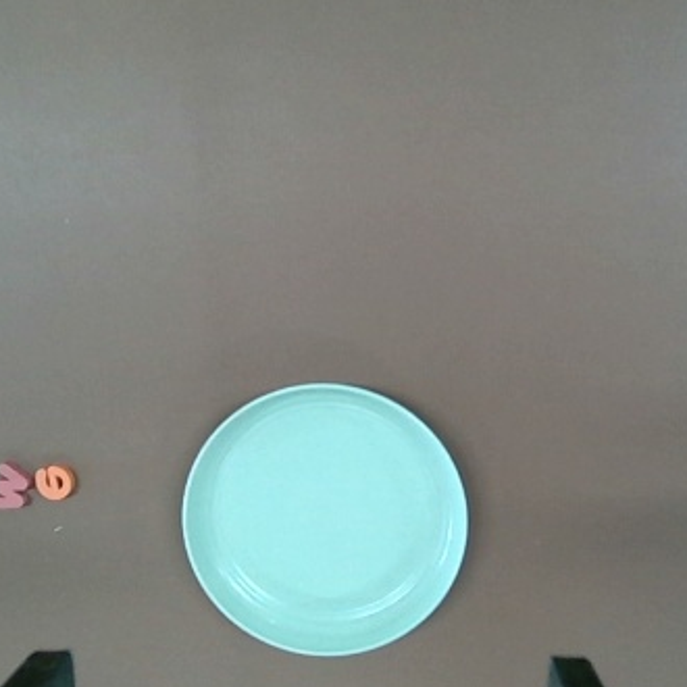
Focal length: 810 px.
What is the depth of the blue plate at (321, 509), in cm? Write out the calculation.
True span ≈ 19.7 cm
Opposite edges: (226, 421), (423, 618)
Span in pixels = √((423 − 226)² + (618 − 421)²) = 279 px
Distance from the camera = focal length × true span / span in pixels = 810 × 19.7 / 279 = 57.2 cm
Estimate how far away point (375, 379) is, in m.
0.56
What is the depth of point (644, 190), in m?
0.54
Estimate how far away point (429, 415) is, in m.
0.57
